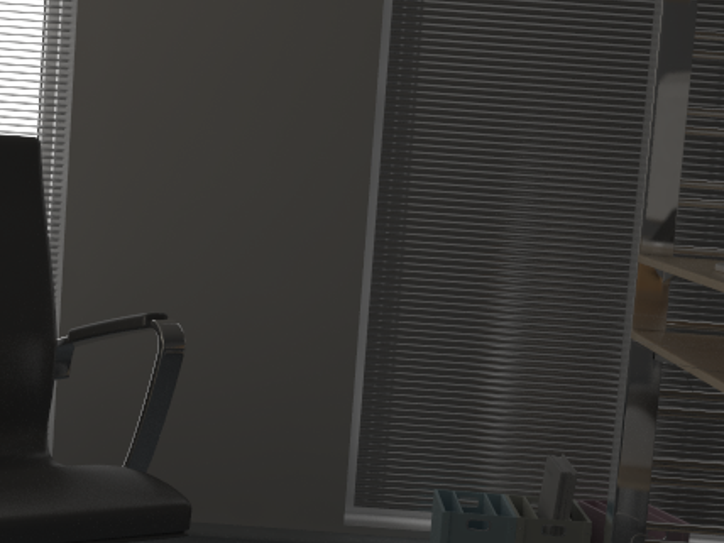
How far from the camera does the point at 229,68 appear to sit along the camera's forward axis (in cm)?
394

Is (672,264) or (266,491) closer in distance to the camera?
(672,264)

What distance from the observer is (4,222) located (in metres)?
2.54

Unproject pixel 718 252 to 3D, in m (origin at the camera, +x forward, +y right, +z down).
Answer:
(3.19, 0.74, -0.04)

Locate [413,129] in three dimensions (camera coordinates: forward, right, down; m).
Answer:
(4.05, 0.14, -0.38)

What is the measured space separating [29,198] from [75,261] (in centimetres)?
140

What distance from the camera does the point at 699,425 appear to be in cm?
414

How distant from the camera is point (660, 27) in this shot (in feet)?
10.2

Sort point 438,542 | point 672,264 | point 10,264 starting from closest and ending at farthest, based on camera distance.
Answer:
point 10,264 < point 672,264 < point 438,542

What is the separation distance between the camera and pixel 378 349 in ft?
13.4

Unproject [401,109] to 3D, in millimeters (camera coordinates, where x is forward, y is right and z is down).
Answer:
(4034, 105, -434)

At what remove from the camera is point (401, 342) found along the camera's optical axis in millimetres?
4084

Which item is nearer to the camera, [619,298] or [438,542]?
[438,542]

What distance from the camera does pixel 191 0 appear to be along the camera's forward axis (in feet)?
12.9

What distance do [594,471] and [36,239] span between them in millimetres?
2061

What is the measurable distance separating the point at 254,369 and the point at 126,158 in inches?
25.9

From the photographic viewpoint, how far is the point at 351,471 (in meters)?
4.19

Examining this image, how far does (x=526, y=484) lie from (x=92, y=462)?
3.90 ft

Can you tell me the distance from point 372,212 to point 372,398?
1.67ft

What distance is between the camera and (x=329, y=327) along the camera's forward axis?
4.01 meters

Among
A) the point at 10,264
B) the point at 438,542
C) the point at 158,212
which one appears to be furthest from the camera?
the point at 158,212

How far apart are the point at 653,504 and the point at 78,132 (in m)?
1.86
